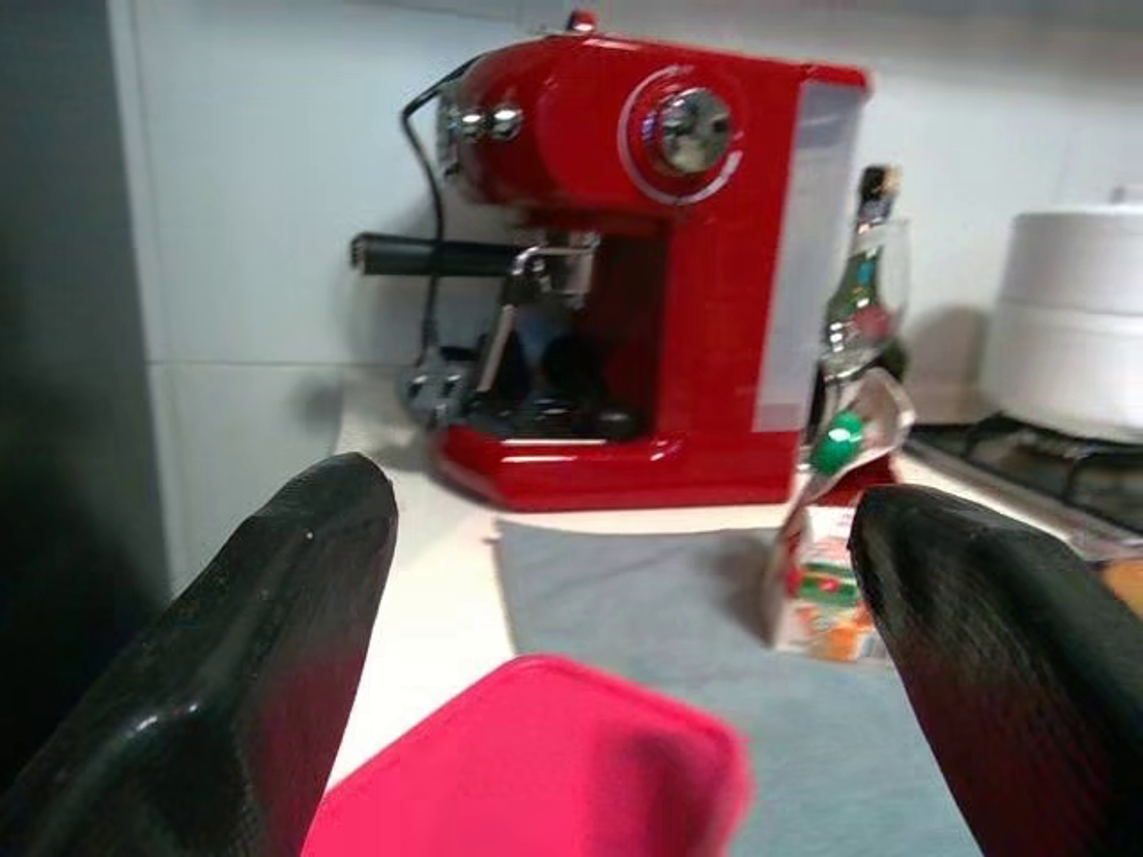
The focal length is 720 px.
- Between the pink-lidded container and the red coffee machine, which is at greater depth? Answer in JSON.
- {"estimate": "red coffee machine"}
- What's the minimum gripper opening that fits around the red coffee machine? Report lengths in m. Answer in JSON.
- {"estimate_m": 0.261}
